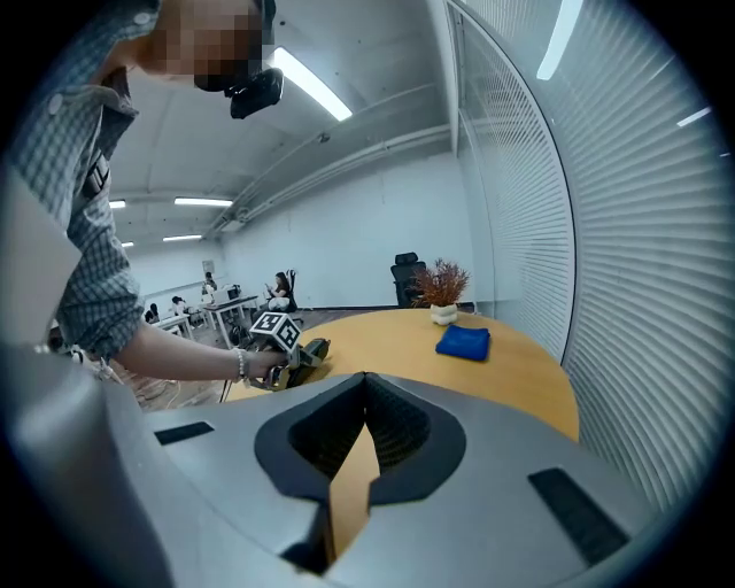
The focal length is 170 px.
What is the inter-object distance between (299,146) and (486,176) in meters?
2.49

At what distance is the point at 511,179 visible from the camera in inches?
26.44

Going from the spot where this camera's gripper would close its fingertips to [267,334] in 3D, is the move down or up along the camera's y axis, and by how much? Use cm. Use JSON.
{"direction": "down", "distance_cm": 3.9}

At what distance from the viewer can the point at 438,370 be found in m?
0.41

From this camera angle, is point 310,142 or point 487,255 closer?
point 487,255

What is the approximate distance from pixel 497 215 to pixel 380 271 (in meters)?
2.21

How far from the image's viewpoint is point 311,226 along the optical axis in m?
3.55

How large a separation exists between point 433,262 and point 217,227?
584.2 cm

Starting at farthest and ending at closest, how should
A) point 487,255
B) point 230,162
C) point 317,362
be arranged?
1. point 230,162
2. point 487,255
3. point 317,362

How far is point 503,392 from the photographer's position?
0.28 metres

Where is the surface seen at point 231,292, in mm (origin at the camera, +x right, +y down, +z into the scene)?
(-2394, 39, 2557)

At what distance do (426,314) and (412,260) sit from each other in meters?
1.73

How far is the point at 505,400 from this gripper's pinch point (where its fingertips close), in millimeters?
362

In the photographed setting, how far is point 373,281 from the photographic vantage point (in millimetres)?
3211

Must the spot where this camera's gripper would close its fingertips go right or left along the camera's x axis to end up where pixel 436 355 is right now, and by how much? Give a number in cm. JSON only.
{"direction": "right", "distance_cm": 21.0}

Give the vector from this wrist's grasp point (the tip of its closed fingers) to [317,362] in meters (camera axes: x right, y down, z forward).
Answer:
(-0.129, 0.139, 0.323)

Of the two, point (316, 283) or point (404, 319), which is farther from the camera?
point (316, 283)

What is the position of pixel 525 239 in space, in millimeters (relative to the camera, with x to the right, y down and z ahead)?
(789, -255, 678)

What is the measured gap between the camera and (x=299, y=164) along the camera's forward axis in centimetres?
304.4

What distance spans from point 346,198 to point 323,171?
0.67 metres

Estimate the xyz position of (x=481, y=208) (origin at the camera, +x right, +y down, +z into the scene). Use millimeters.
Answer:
(1089, -788, 1405)

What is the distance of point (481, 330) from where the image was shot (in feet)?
1.63

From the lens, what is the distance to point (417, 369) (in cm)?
43.5

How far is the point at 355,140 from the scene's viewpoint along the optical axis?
8.473ft

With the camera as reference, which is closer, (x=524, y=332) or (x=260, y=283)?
(x=524, y=332)

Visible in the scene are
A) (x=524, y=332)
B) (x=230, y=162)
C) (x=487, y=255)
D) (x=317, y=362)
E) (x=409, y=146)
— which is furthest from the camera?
(x=230, y=162)

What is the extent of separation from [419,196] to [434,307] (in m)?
2.51
